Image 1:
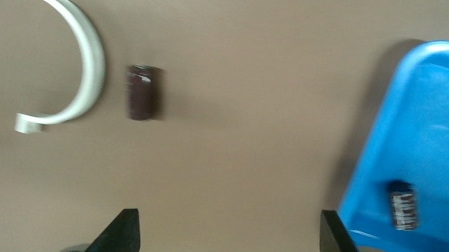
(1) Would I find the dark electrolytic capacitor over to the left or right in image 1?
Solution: right
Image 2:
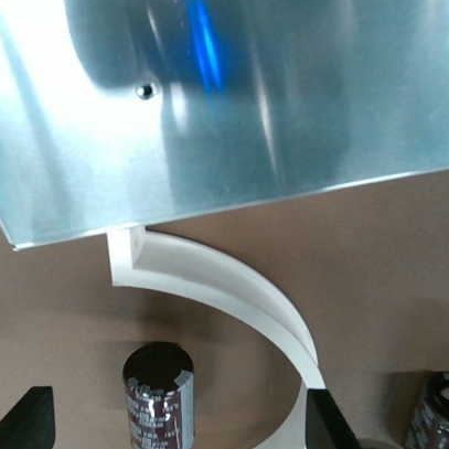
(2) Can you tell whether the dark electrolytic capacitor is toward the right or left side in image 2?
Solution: left
